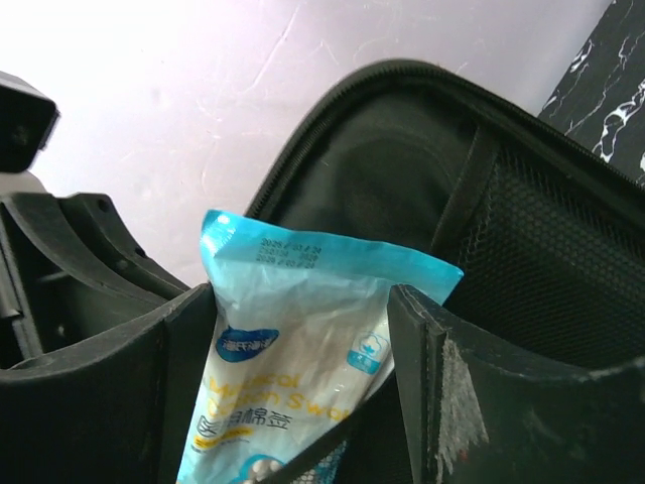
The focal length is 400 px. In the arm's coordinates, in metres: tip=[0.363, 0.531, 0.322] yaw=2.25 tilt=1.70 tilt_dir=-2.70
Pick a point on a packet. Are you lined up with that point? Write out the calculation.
Packet: at (300, 352)
Where the gripper would land if lowered vertically: (318, 297)
Error right in the picture ≈ -0.024 m
Error up in the picture ≈ -0.006 m
Picture right, in the arm's axes = (cos(yaw), sin(yaw)) = (cos(2.25), sin(2.25)) = (-0.628, 0.778)
Picture up, in the arm's axes = (-sin(yaw), cos(yaw)) = (-0.778, -0.628)
Move = error right × picture right + error up × picture up = -0.024 × (-0.628, 0.778) + (-0.006) × (-0.778, -0.628) = (0.020, -0.015) m
New position = tip + move = (0.363, 0.531) + (0.020, -0.015) = (0.383, 0.516) m
Distance to move = √(0.020² + (-0.015)²) = 0.025 m
Lined up (within 0.02 m)? 0.025 ≥ 0.02, so no
